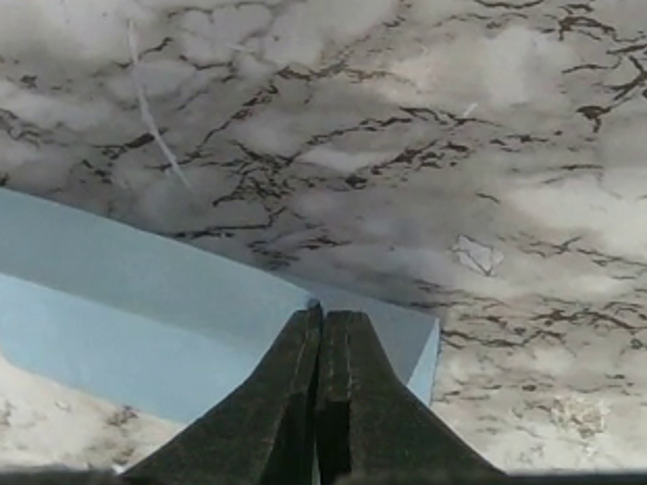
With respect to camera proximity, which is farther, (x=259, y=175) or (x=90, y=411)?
(x=90, y=411)

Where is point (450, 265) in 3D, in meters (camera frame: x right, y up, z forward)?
(0.029, -0.005, 0.189)

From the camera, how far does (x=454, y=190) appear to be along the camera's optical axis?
0.178 m

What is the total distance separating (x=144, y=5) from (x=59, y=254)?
0.189 ft

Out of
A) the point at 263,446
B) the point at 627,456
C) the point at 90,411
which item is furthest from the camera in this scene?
the point at 90,411

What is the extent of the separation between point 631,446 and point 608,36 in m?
0.103

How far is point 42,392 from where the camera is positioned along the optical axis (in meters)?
0.274

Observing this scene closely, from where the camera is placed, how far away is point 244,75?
0.596 ft

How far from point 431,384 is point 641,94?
0.089 meters

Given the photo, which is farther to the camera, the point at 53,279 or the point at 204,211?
the point at 204,211

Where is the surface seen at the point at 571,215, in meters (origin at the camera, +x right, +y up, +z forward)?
(0.052, 0.006, 0.171)

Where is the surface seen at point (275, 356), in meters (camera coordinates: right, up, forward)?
(-0.007, -0.016, 0.118)

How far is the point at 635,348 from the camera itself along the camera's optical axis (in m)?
0.183

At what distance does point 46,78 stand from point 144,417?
11.2cm

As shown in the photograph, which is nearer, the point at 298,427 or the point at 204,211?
the point at 298,427

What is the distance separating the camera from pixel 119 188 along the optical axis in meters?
0.213

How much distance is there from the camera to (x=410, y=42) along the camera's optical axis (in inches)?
6.43

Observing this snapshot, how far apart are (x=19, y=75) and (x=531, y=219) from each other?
0.129 metres

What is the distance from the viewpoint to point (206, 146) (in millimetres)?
196

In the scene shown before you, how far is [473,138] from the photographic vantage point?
0.170 m

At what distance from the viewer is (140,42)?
7.35 inches

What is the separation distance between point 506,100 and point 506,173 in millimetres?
17

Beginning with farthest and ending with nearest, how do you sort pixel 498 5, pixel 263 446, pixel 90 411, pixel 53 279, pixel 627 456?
pixel 90 411 → pixel 627 456 → pixel 53 279 → pixel 498 5 → pixel 263 446
